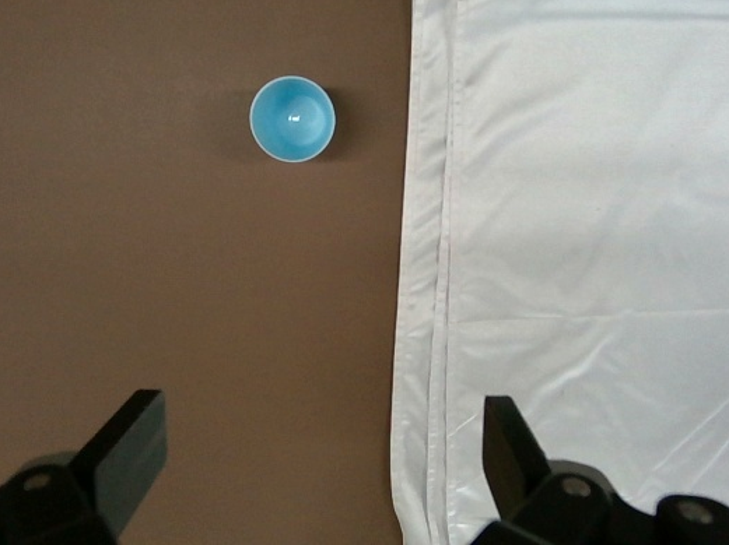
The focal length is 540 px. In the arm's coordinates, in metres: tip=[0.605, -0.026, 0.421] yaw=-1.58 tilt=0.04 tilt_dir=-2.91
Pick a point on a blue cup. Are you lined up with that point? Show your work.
Blue cup: pixel (291, 111)
Going straight down, the gripper lands at: (347, 225)
Error right in the image ≈ -0.056 m
Error up in the image ≈ 0.122 m
Image right, in the arm's axes = (cos(yaw), sin(yaw)) = (cos(-1.58), sin(-1.58)) = (-0.009, -1.000)
Image up, in the arm's axes = (-sin(yaw), cos(yaw)) = (1.000, -0.009)
Move = error right × image right + error up × image up = -0.056 × (-0.009, -1.000) + 0.122 × (1.000, -0.009) = (0.123, 0.055) m
New position = tip + move = (0.605, -0.026) + (0.123, 0.055) = (0.728, 0.029) m
Length of the move = √(0.123² + 0.055²) = 0.135 m
Lined up (within 0.02 m)? 0.135 ≥ 0.02, so no
